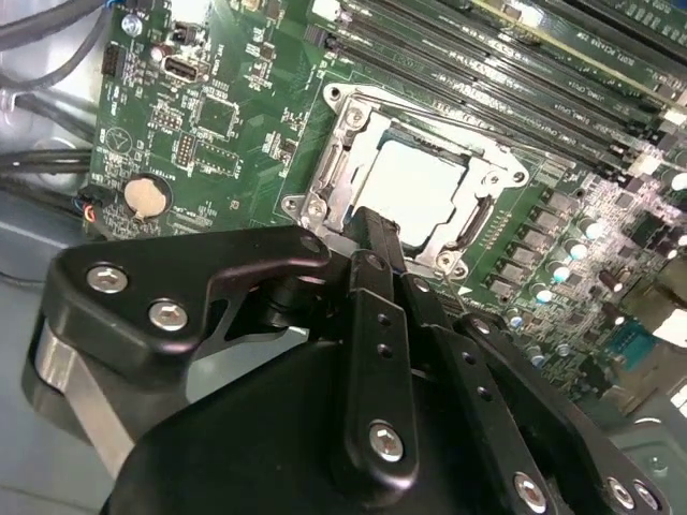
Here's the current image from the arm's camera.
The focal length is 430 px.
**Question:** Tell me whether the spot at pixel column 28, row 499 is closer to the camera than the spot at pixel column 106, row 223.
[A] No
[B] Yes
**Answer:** B

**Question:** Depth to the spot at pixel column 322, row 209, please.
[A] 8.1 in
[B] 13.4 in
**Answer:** A

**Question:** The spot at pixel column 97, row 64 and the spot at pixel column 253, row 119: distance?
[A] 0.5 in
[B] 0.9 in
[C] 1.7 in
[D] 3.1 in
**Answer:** D

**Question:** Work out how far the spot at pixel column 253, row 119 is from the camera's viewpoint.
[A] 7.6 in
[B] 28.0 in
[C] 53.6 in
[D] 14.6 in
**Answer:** A

